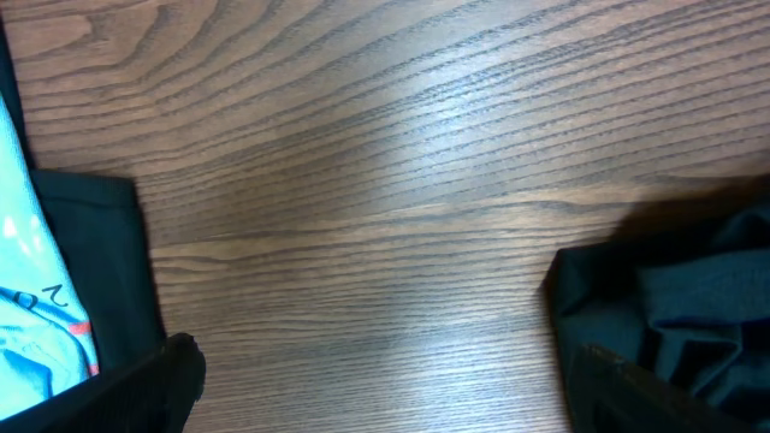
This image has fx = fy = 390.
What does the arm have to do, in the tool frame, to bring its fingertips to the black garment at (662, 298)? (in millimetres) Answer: right: 150, down: 60, forward: 99
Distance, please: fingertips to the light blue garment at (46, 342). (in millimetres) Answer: 219
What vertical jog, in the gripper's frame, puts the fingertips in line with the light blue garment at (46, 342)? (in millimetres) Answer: down: 81
